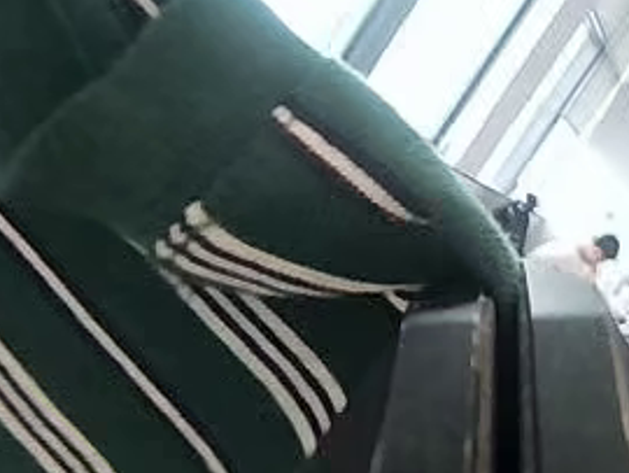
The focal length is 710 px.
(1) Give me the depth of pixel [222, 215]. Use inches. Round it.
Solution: That's 4 inches.
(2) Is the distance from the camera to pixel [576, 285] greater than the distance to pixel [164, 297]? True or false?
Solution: False.
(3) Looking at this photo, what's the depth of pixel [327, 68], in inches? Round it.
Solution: Approximately 4 inches.
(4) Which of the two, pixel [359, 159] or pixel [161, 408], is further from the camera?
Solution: Pixel [161, 408], by depth.
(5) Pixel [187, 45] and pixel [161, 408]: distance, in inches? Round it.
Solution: My estimate is 2 inches.
